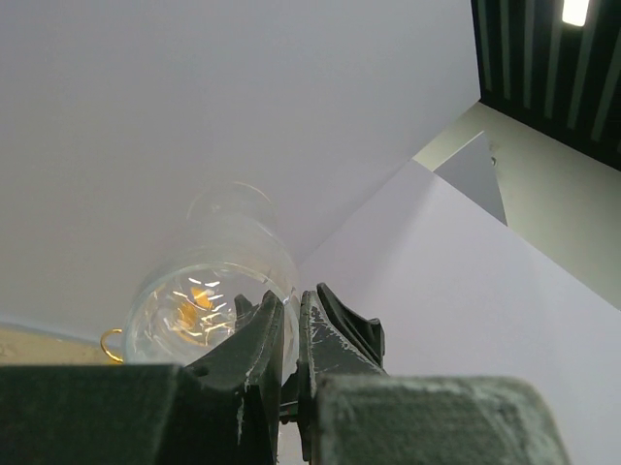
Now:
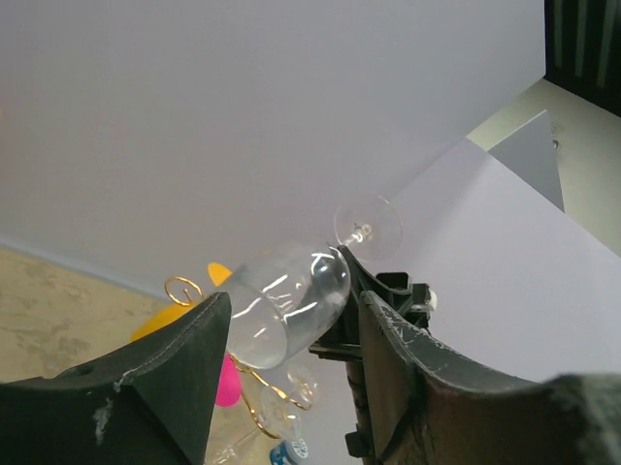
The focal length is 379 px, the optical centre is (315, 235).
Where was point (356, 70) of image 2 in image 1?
[301, 97]
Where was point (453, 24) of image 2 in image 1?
[393, 53]
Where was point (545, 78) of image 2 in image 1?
[481, 102]
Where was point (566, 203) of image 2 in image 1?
[507, 216]
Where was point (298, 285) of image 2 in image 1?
moved
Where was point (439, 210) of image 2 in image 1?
[392, 232]
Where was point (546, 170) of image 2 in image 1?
[488, 186]
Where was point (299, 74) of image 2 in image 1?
[243, 102]
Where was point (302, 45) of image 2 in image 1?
[244, 73]
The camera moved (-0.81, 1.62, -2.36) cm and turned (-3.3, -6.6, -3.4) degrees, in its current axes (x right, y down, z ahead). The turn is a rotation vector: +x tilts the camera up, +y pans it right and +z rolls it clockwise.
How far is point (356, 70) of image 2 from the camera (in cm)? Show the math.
Same point in image 1: (301, 97)
Lens distortion: small
With the camera's turn undone = (301, 97) rotated by (3.3, 6.6, 3.4) degrees = (354, 72)
Shift in x = 354 - 356 = -2 px, too small to triangulate
Depth by eye ≈ 80.9 cm
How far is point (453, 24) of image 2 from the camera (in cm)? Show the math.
Same point in image 1: (393, 53)
Lens distortion: small
With the camera's turn undone = (393, 53) rotated by (3.3, 6.6, 3.4) degrees = (455, 25)
Shift in x = 455 - 453 = 2 px, too small to triangulate
Depth by eye ≈ 83.4 cm
